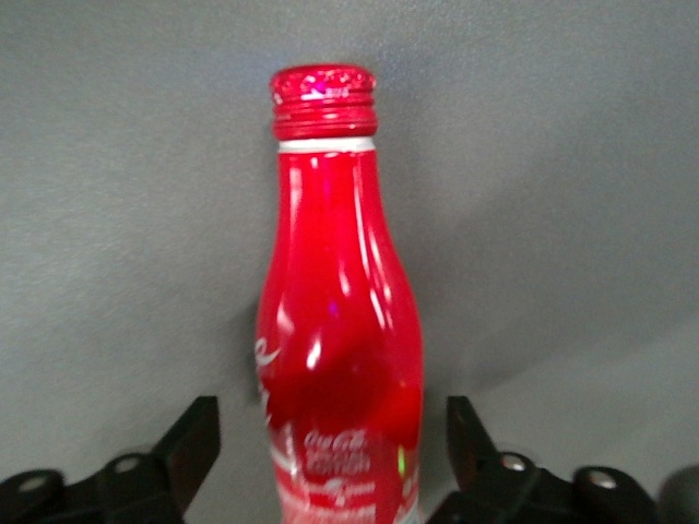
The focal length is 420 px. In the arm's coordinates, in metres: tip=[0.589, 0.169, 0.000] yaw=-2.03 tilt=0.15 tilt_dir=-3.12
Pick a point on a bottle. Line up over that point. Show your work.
Bottle: at (339, 346)
Where the gripper would land: (328, 407)
Offset right in the image ≈ 0.004 m
Offset up in the image ≈ 0.039 m
Image right, in the arm's axes = (cos(yaw), sin(yaw)) = (cos(-2.03), sin(-2.03)) = (-0.443, -0.896)
Image up, in the arm's axes = (-sin(yaw), cos(yaw)) = (0.896, -0.443)
Move = offset right · image right + offset up · image up = 0.004 · (-0.443, -0.896) + 0.039 · (0.896, -0.443) = (0.033, -0.021) m
Target = tip + move = (0.589, 0.169) + (0.033, -0.021) = (0.622, 0.148) m
Length of the move = √(0.033² + (-0.021)²) = 0.039 m
Lined up before the move (within 0.02 m)? 0.039 ≥ 0.02, so no
